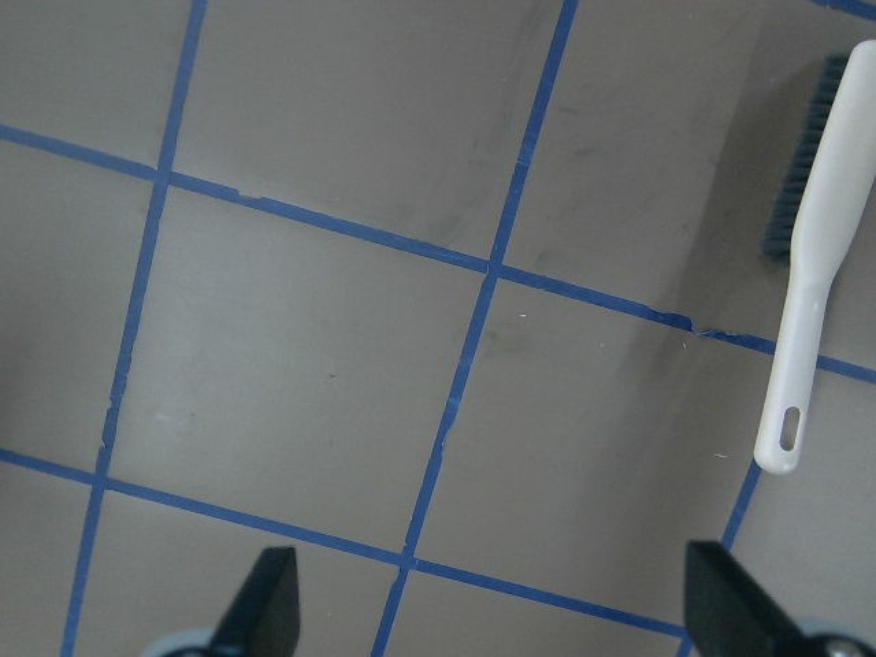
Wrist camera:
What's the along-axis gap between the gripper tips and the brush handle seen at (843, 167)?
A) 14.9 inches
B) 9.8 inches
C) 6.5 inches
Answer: B)
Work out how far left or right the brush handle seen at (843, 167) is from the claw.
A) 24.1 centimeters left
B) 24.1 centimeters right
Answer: B)
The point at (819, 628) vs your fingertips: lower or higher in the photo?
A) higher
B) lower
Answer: B)
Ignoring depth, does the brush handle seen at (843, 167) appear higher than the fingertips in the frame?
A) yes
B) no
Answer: A)
